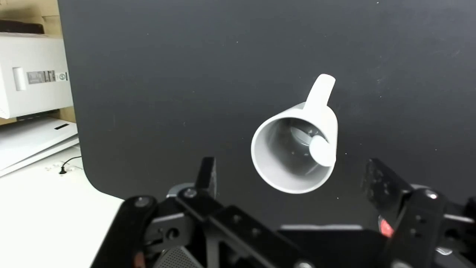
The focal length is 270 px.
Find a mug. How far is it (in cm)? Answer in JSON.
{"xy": [295, 138], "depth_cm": 38.6}
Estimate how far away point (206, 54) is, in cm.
42.5
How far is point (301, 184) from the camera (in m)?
0.288
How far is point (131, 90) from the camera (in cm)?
50.8
